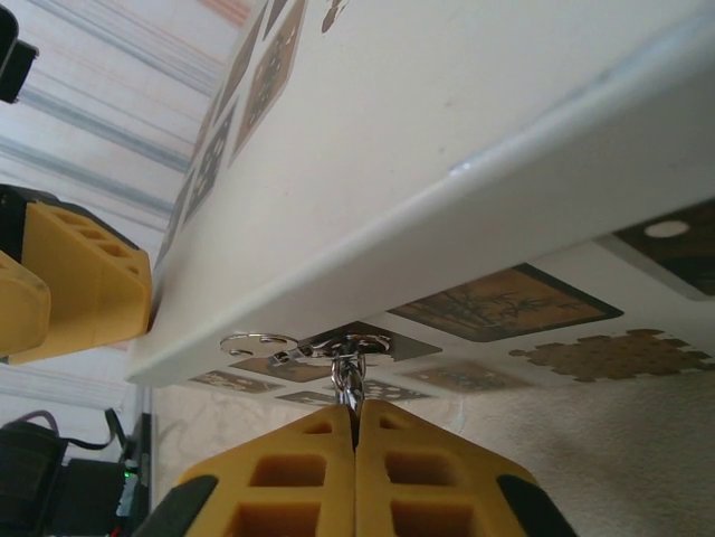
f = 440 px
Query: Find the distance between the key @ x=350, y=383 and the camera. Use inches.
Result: 3.5 in
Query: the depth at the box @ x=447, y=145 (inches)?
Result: 1.9 in
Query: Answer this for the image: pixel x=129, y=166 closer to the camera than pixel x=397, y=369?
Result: nope
